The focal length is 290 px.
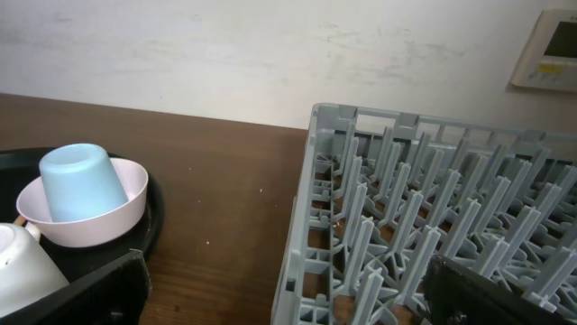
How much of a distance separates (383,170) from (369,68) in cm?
21.5

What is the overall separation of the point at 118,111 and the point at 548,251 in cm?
75.8

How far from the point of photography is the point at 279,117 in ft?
2.021

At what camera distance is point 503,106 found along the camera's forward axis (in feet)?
1.788

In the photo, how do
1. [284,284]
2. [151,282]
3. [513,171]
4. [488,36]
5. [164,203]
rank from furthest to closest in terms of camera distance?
[488,36] > [513,171] > [164,203] > [151,282] > [284,284]

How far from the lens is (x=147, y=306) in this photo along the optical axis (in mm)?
257

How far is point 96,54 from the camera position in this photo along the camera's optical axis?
0.600 m

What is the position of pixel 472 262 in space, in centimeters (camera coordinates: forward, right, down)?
(30.4, 19.6, 10.6)

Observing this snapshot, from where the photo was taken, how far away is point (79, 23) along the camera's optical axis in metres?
0.574

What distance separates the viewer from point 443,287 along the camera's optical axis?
0.085m

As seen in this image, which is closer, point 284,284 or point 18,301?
point 284,284

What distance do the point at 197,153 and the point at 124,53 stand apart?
0.287 m

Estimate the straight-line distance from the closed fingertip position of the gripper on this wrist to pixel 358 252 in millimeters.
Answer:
168

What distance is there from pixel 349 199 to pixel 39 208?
333 mm

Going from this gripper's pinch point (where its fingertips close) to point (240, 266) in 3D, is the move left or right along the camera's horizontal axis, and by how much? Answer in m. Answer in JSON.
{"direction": "left", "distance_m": 0.047}

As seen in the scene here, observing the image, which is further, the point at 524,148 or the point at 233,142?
the point at 233,142

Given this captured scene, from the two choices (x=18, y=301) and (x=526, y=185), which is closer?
(x=18, y=301)

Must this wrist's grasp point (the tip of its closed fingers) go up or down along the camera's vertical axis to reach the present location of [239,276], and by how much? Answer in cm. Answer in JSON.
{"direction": "down", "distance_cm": 8.0}

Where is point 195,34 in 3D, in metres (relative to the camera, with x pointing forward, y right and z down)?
(0.557, -0.174, -0.242)

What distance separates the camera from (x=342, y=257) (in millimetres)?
305

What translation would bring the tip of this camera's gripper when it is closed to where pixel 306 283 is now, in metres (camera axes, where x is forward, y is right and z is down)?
(0.185, 0.020, 0.082)

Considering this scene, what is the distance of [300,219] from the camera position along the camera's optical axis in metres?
0.210

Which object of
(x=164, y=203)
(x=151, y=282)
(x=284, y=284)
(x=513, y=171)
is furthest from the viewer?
(x=513, y=171)

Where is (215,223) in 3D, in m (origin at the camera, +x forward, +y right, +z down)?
(0.355, -0.085, 0.075)

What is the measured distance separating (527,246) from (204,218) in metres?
0.380

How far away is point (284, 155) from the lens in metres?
0.519

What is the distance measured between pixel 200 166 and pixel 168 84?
9.80 inches
